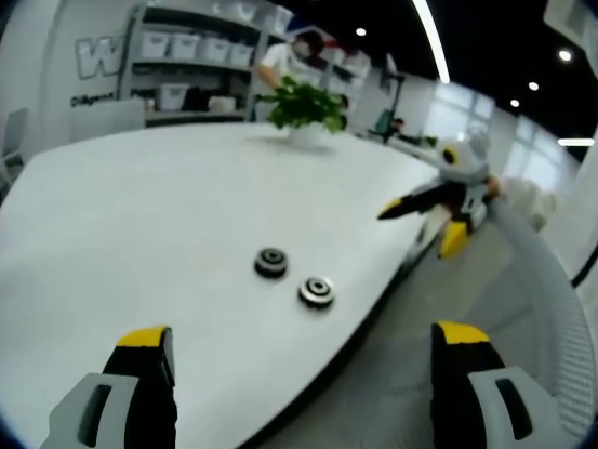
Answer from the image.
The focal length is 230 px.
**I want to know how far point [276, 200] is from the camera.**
474mm

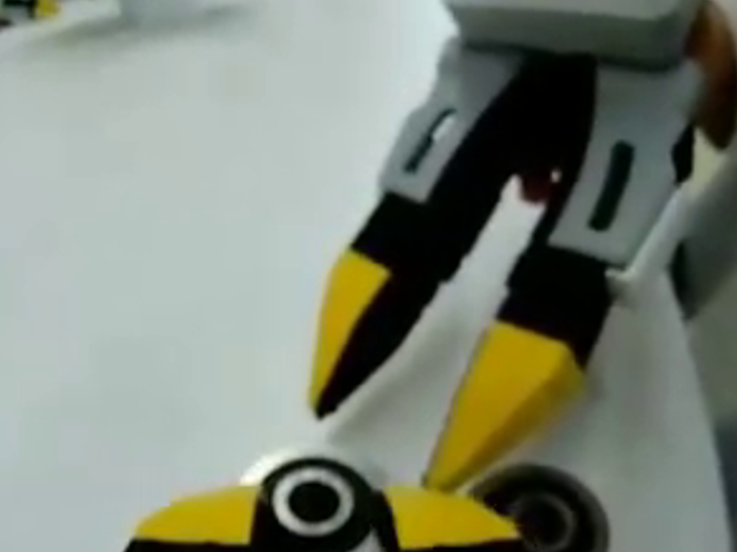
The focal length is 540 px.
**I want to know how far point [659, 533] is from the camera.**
139mm

